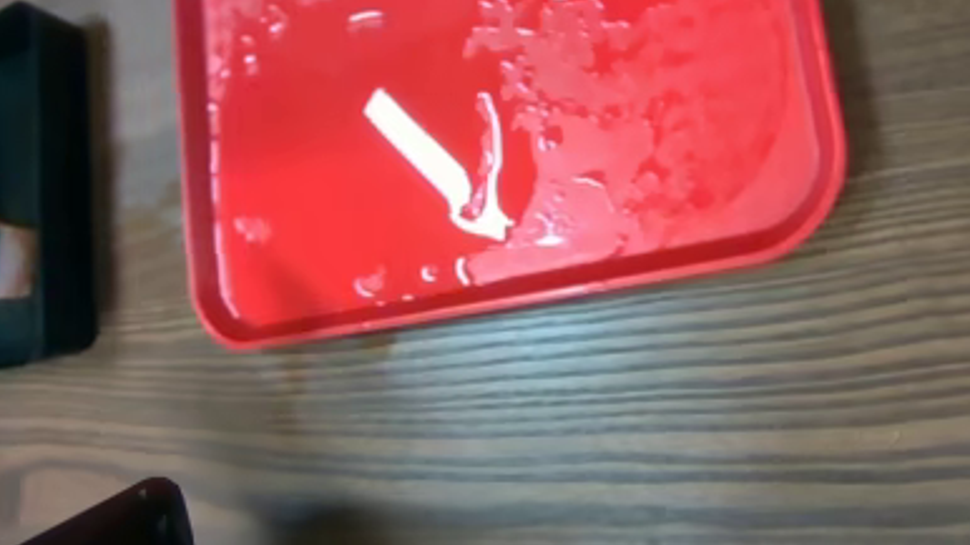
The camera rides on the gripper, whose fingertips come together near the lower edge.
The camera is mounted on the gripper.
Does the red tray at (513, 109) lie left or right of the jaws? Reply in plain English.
Looks like left.
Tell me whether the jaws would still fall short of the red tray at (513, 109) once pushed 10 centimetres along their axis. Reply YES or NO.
YES.
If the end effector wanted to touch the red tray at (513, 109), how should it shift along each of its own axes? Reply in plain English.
It's 3.8 centimetres to the left, 5.5 centimetres down and 34.6 centimetres forward.
